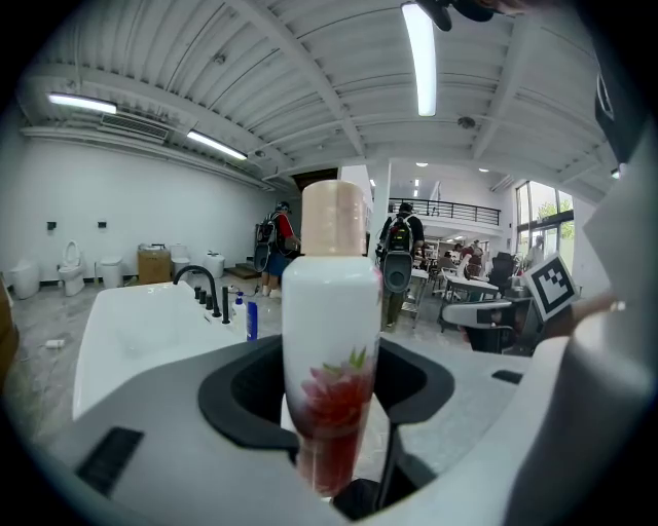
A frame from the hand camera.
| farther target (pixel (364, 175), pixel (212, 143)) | pixel (364, 175) |
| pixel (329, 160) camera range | 289 centimetres |
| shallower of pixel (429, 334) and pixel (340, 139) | pixel (429, 334) |
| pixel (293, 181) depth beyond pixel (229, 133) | 215 centimetres |
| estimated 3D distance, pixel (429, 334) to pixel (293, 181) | 465 centimetres |
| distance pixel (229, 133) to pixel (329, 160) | 195 centimetres |
